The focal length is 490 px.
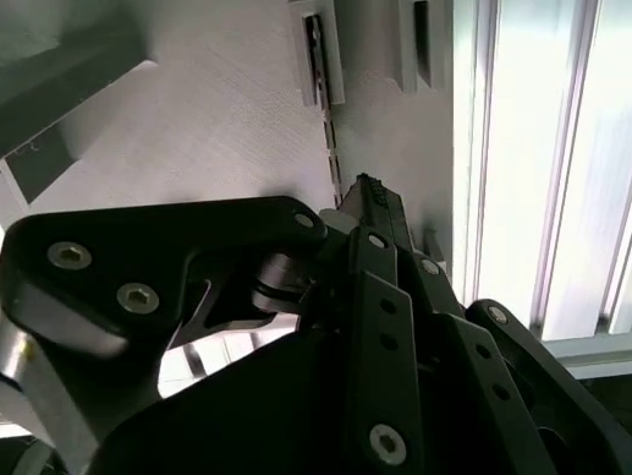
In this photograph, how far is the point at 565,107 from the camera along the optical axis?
203 mm

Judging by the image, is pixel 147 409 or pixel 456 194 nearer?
pixel 147 409

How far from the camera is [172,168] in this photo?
0.693 feet

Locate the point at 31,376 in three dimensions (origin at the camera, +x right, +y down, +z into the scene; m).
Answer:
(-0.046, 0.022, 0.079)

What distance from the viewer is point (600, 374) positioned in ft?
0.951

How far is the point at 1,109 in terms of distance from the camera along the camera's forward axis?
10.5 cm

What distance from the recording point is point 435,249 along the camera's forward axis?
0.226 metres

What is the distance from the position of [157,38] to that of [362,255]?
12.7cm

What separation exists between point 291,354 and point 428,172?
148 mm

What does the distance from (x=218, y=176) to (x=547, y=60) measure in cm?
14.6

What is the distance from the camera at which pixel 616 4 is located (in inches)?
7.15

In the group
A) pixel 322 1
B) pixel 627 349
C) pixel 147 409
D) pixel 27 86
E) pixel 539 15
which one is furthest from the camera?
pixel 627 349

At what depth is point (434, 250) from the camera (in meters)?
0.225

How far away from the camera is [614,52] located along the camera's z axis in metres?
0.191

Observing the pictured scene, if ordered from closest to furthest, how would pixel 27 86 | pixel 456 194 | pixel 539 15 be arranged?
1. pixel 27 86
2. pixel 539 15
3. pixel 456 194

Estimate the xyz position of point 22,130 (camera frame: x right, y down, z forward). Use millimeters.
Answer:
(-65, -24, 109)

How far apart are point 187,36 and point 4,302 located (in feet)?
0.447

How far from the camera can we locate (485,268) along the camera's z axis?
248 millimetres

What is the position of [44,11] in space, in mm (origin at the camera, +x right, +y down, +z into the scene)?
(-98, -82, 179)

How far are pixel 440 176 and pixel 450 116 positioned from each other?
0.028 m

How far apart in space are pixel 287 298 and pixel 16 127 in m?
0.070

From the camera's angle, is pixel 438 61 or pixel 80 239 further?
pixel 438 61

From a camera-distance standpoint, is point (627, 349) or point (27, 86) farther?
point (627, 349)
